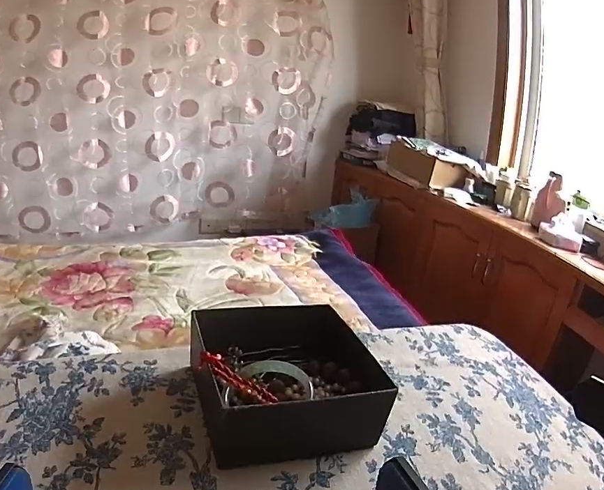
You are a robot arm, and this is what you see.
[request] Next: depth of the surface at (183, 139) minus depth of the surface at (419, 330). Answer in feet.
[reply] 5.0 feet
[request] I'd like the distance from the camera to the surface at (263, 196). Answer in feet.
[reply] 7.4 feet
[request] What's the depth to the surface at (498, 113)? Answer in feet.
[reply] 6.2 feet
